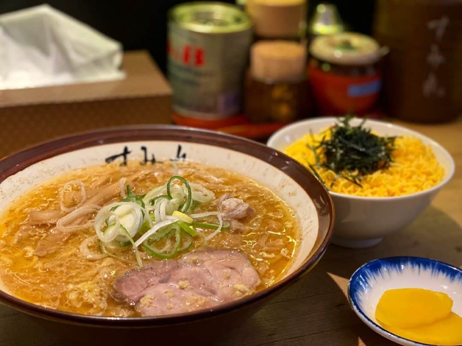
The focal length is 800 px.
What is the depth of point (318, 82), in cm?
74.1
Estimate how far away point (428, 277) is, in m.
0.482
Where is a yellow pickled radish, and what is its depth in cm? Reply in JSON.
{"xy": [412, 307], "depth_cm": 46.0}
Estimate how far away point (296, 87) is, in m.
0.716
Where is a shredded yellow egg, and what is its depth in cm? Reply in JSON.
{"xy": [382, 181], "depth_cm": 51.3}
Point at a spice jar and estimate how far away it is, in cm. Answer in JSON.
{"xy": [276, 81], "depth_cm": 71.1}
